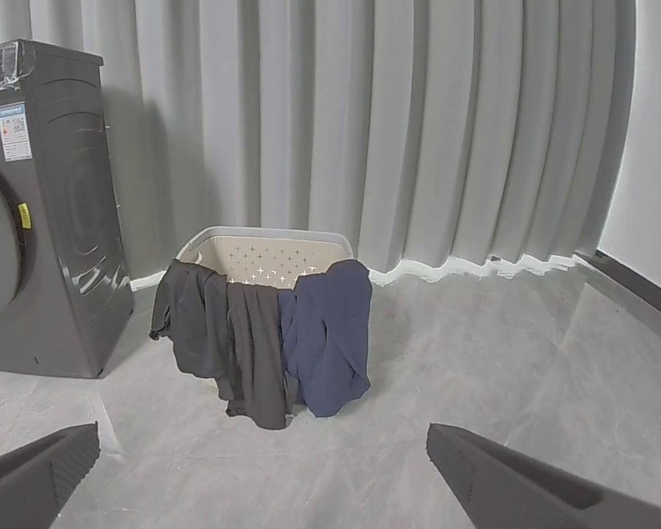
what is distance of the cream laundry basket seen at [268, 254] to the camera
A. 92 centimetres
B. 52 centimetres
A.
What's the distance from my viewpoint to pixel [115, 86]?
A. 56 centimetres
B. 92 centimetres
B.
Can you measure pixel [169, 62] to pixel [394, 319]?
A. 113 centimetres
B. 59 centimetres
A.
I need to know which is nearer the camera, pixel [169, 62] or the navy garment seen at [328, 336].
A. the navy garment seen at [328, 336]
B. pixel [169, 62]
A.
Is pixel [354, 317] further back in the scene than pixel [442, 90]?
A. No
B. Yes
A.
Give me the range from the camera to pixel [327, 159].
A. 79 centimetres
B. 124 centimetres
B.
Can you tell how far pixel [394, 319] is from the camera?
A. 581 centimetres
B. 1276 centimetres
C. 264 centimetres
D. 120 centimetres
D.
